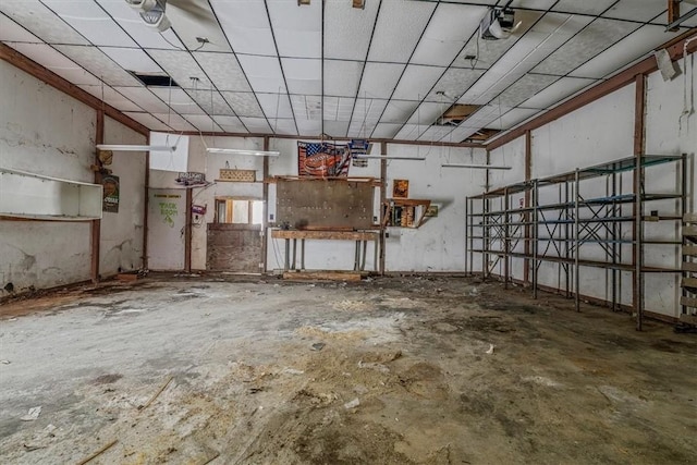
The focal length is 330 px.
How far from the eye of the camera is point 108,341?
9.81ft

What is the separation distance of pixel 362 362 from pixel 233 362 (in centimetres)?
100

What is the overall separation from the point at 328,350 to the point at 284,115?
5.14 m

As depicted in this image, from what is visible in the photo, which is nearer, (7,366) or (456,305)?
(7,366)

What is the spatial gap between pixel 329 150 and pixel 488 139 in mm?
3863

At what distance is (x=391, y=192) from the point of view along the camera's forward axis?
26.4 feet

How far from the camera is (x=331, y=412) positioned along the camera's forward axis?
185 centimetres

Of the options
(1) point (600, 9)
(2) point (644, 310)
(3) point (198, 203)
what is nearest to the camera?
(1) point (600, 9)

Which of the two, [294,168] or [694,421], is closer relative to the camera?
[694,421]

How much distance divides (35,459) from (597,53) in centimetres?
613

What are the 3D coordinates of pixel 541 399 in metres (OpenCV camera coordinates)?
(1.20, 1.04, 2.03)

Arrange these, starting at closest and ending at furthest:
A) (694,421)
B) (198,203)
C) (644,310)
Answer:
(694,421) → (644,310) → (198,203)

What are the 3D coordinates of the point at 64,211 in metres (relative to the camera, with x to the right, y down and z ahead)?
(-4.56, -0.33, 5.23)

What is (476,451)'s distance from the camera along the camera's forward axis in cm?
154

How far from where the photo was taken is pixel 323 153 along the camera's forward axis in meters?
7.84

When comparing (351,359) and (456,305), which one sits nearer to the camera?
(351,359)

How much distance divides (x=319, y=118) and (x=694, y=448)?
6430 millimetres

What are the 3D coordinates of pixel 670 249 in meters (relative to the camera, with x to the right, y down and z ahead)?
(3.87, 0.21, 3.92)

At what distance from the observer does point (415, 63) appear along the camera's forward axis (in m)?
4.41

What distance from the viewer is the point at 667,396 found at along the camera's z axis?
209cm

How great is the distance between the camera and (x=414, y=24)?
11.7ft

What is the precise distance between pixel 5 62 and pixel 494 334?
6831mm

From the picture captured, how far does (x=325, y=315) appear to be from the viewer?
3.99m
